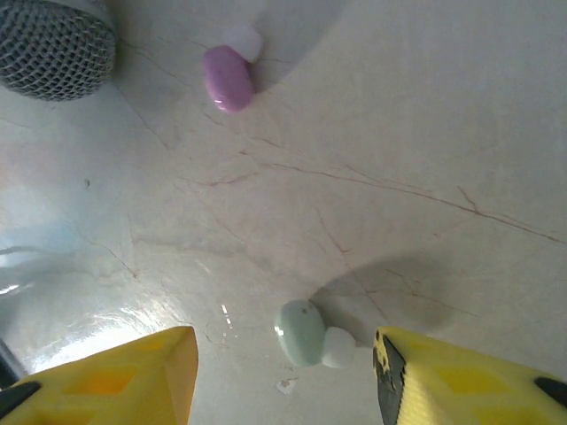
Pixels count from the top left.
Operator: Tell me how far the end effector's fingertips are from the pink earbud near column 228, row 77.
Robot: 81 millimetres
Operator: What is the Euclidean distance from the gripper fingertips to the mint earbud near column 301, row 332?
Robot: 20 millimetres
